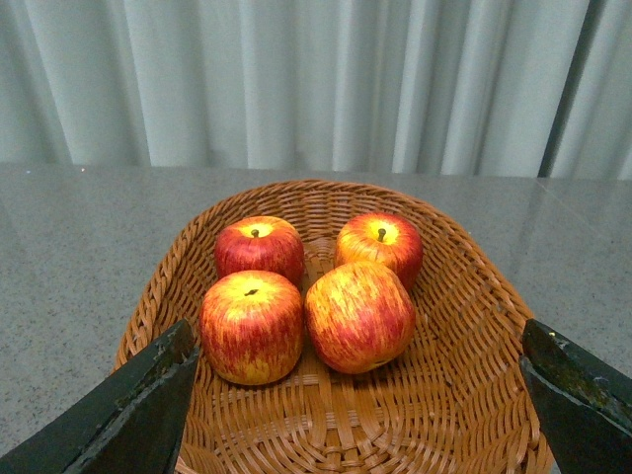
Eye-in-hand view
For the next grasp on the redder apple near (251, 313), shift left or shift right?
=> left
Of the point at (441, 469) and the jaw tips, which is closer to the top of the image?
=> The jaw tips are closer to the top edge than the point at (441, 469).
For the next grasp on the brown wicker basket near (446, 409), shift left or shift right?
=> right
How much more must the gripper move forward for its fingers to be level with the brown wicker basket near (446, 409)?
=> I'd say 8.0 cm.
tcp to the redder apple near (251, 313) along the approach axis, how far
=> Roughly 10.0 cm ahead of the tips.
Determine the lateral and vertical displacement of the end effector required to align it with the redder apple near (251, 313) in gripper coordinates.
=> To line the gripper up with the redder apple near (251, 313) in its own frame, it should move 4.6 cm to the left and 8.0 cm down.
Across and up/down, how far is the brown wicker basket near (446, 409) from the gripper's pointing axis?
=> It's 7.2 cm to the right and 14.0 cm down in the gripper's frame.
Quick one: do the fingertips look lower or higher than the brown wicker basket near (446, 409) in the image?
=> In the image, the fingertips appear higher than the brown wicker basket near (446, 409).
